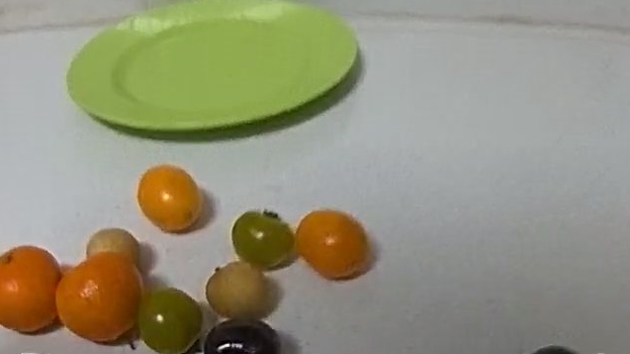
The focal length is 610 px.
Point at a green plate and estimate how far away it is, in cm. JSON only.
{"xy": [234, 58], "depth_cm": 46.3}
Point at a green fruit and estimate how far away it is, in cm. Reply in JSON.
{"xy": [262, 237], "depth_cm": 27.9}
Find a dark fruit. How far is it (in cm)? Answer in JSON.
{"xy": [240, 348], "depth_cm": 22.5}
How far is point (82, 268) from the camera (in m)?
0.246
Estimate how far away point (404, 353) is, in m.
0.247
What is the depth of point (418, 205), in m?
0.327
